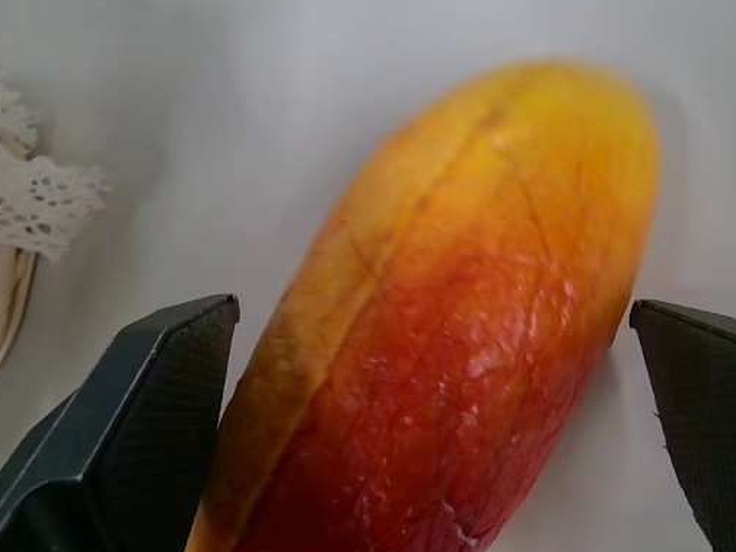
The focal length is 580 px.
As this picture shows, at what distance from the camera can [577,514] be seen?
0.088m

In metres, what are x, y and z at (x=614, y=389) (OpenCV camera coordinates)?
(0.040, 0.019, 0.093)

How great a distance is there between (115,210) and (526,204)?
13.3 cm

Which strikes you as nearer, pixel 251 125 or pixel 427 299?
pixel 427 299

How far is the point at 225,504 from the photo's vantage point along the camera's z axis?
75mm

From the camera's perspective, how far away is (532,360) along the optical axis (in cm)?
7.2

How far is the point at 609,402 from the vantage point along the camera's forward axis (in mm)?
93

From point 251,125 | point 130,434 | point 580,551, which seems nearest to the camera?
point 130,434

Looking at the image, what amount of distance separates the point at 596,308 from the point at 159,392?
5.8 centimetres

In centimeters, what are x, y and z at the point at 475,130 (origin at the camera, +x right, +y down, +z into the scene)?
(1.5, -2.0, 8.0)

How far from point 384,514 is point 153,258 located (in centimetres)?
11.4

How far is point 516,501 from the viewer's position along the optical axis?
0.257ft

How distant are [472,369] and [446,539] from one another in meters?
0.022

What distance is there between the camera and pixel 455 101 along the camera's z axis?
8.6cm

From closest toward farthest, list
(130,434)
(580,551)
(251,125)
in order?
(130,434)
(580,551)
(251,125)

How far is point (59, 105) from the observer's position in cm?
18.7

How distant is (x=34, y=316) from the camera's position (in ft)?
0.561

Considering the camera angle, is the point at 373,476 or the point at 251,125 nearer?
the point at 373,476

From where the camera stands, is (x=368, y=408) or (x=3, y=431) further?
(x=3, y=431)

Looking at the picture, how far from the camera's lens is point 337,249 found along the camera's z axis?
82 mm

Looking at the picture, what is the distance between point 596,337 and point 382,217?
3.5 centimetres

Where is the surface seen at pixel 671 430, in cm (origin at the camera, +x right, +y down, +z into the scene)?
(4.3, 2.2, 7.9)
